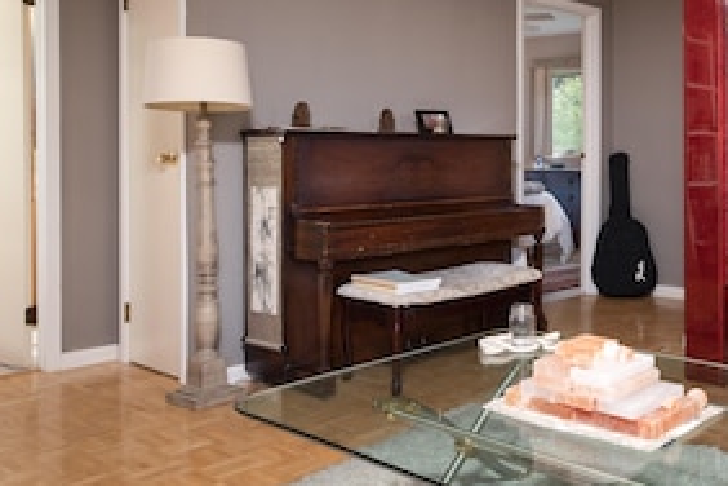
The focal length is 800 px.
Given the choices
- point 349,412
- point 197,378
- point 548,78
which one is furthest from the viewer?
point 548,78

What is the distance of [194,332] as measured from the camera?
12.5ft

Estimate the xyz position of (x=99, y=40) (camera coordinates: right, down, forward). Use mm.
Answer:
(-1260, -1014, 4245)

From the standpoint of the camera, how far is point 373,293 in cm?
351

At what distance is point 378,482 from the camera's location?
2584 millimetres

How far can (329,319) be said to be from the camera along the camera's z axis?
11.6 feet

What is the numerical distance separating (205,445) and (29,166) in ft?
6.16

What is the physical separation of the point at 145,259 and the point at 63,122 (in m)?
0.76

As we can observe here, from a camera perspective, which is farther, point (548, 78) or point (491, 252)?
point (548, 78)

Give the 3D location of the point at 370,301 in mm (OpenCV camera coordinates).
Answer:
(49, 242, 3528)

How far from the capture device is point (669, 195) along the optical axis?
5.34 meters

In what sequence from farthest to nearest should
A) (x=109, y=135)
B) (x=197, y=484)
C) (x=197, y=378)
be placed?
(x=109, y=135), (x=197, y=378), (x=197, y=484)

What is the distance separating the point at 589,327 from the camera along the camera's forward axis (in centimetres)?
457

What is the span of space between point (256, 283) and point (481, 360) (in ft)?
5.25

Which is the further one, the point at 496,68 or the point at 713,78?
the point at 496,68

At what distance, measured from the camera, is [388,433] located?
1917 mm

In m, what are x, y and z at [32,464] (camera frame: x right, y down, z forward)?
(-1.05, 0.71, 3.02)

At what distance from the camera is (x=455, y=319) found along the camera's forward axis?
12.7 ft

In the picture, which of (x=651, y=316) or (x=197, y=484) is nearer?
(x=197, y=484)

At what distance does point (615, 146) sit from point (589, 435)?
423 centimetres

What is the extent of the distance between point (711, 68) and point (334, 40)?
1896 mm

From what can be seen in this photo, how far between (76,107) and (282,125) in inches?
40.2

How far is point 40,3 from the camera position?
4.10 m
